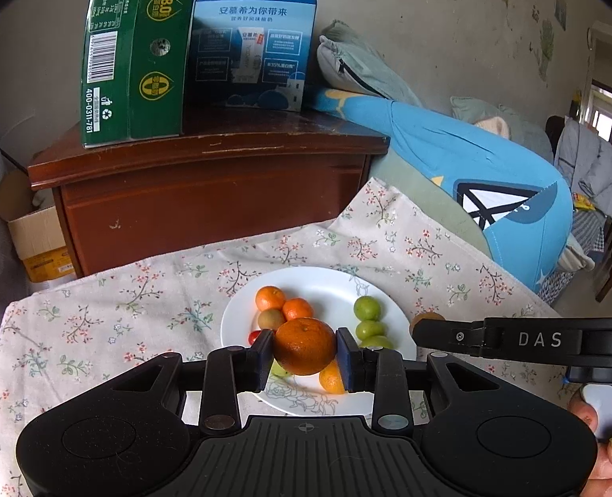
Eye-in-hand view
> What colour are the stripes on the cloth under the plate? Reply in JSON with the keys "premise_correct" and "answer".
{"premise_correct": false, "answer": "The cloth has no stripes; it has a pattern of small flowers and sprigs."}
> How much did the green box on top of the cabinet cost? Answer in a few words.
Can't tell from the photo
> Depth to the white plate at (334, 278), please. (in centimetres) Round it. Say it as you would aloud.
Thirty-eight centimetres
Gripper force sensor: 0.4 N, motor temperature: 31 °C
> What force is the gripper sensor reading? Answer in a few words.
0.4 N
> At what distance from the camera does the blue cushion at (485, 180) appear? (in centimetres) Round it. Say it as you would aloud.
Thirty-one centimetres
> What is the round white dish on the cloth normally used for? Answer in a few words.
Serving or holding food
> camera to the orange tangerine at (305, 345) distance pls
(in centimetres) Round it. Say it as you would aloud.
Thirteen centimetres
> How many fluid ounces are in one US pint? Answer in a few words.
16 US fluid ounces
